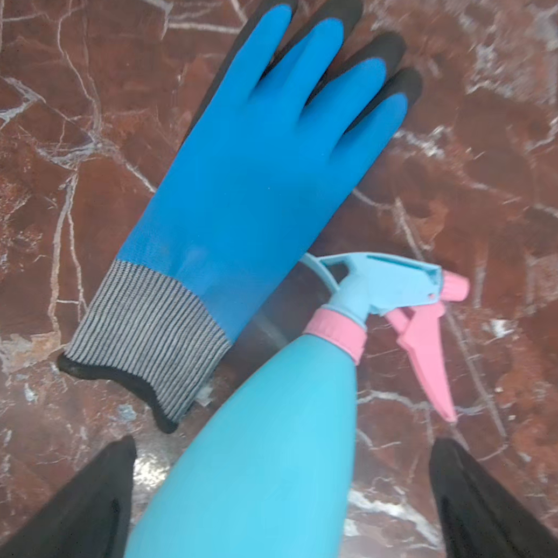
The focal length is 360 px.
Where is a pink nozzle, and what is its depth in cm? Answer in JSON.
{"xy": [455, 285], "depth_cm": 19.9}
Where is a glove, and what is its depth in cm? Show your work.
Location: (290, 132)
Edge pixels: (124, 386), (360, 15)
Apparent size = √((360 − 124)² + (386 − 15)²) = 440 px
Actual size ≈ 23.0 cm
Depth = focal length × actual size / apparent size = 360 × 23.0 / 440 = 18.8 cm
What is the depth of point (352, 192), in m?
0.219
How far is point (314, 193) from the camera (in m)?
0.196
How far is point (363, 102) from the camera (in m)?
0.198
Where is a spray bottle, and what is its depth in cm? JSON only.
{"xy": [247, 507], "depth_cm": 13.4}
